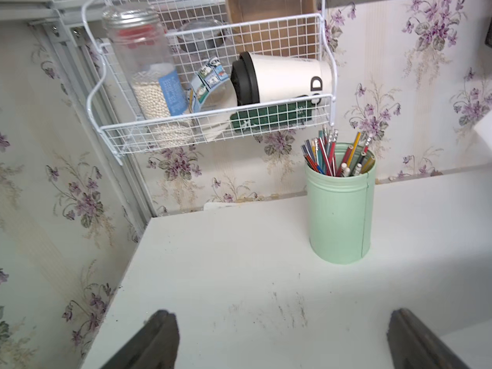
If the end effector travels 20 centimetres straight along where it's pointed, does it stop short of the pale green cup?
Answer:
yes
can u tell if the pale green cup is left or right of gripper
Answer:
right
